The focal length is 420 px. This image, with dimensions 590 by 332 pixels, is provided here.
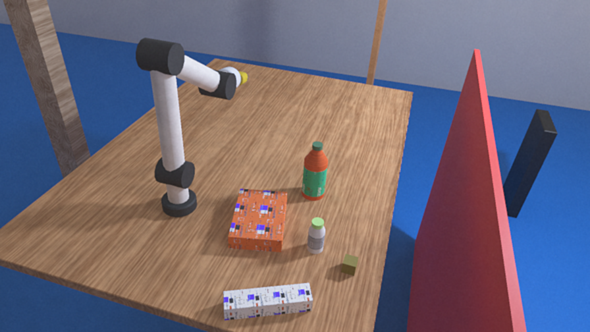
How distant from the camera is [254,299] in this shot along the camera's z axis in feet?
3.00

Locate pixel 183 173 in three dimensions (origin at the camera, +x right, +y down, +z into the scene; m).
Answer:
(-0.288, 0.020, 1.088)

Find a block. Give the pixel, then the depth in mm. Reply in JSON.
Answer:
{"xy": [349, 264], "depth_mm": 1015}

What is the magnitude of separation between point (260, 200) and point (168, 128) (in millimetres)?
321

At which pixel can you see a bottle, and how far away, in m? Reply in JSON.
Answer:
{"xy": [315, 173], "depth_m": 1.191}

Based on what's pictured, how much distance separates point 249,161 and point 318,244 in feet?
1.47

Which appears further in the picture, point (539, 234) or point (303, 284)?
point (539, 234)

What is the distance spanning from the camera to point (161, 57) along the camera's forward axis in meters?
0.91

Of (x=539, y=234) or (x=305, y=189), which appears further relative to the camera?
(x=539, y=234)

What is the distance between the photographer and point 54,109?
2247 mm

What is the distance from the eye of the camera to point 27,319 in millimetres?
1864

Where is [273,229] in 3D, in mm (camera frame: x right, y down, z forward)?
(-55, 163, 1083)

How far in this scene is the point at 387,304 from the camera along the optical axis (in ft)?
6.66

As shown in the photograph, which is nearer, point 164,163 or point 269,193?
point 164,163

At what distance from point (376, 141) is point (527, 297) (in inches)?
50.09

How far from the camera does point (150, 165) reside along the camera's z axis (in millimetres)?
1349

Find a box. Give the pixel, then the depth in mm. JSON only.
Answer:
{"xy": [267, 301], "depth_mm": 911}

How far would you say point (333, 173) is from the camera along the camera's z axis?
4.480ft

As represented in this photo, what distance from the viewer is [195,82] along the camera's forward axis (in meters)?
1.04

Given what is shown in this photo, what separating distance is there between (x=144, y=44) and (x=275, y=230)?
1.764 feet
